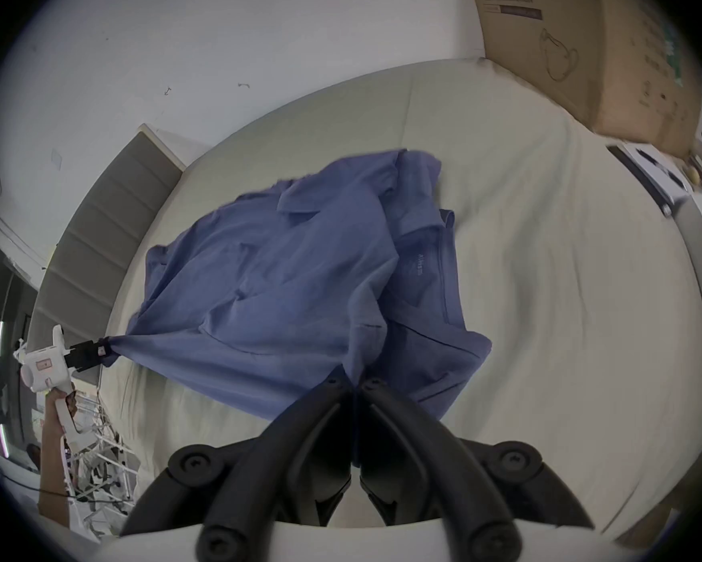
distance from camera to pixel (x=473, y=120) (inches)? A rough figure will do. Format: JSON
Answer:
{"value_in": 11}
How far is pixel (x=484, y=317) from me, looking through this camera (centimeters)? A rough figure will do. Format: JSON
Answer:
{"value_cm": 17}
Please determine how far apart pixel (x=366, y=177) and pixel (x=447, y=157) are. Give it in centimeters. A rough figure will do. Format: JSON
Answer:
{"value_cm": 12}
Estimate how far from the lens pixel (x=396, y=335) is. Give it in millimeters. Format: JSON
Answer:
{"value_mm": 165}
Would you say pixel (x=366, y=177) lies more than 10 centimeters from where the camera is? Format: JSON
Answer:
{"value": true}
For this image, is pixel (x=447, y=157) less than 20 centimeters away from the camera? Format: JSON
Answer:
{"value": false}
